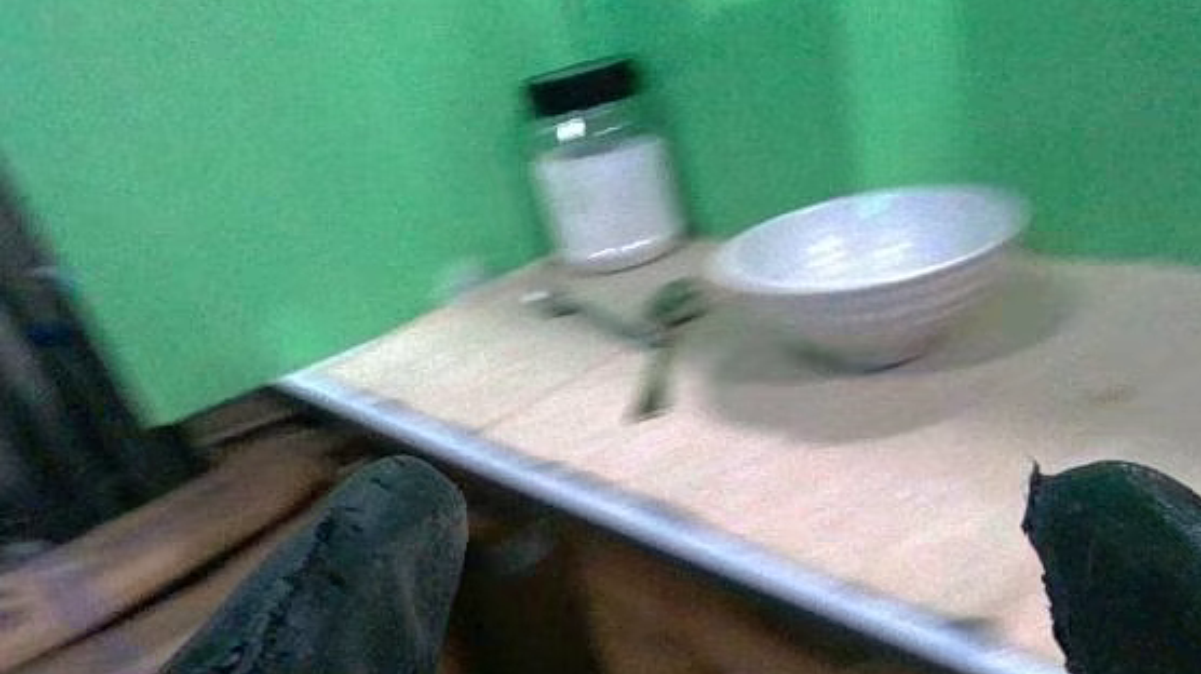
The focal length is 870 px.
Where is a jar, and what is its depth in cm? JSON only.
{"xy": [601, 167], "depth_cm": 68.8}
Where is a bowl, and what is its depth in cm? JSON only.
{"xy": [847, 303], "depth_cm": 39.7}
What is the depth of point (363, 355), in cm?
67.2
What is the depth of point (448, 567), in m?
0.096
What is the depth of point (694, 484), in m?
0.388
